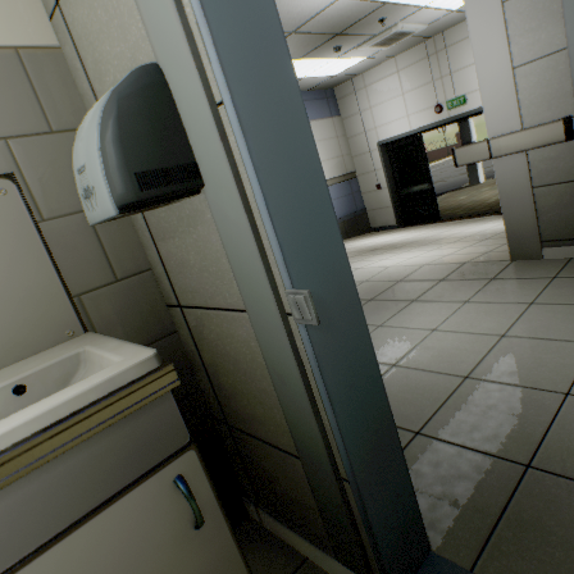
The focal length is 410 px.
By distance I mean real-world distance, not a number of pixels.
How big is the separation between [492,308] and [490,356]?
0.72m

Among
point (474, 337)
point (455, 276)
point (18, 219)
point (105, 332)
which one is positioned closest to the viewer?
point (18, 219)

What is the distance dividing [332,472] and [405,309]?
2468 mm

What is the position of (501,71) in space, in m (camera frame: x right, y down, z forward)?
(1.76, -1.77, 3.13)

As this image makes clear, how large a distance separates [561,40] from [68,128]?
332cm

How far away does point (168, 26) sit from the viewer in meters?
0.88

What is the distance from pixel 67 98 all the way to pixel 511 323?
259cm

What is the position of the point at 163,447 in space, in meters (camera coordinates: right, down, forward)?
(-0.27, 0.36, 0.97)

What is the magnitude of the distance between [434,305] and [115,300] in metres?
2.52

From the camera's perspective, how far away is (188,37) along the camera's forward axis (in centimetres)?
86

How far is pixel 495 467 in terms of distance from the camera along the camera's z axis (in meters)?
1.52

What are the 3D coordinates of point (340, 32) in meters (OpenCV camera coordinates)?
(0.88, -4.07, 6.43)

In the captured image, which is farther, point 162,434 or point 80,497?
point 162,434

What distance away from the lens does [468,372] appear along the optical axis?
2.19m

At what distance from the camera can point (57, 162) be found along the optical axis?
1.38 metres

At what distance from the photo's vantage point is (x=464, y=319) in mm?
2821

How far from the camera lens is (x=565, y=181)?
122 inches

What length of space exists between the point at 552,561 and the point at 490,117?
10.9 ft

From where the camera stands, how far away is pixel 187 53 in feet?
2.86

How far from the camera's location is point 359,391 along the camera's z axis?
1083 mm

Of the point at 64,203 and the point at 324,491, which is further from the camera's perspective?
the point at 64,203

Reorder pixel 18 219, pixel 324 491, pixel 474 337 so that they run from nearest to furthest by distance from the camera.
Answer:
pixel 324 491 → pixel 18 219 → pixel 474 337

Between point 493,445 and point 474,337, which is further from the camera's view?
point 474,337
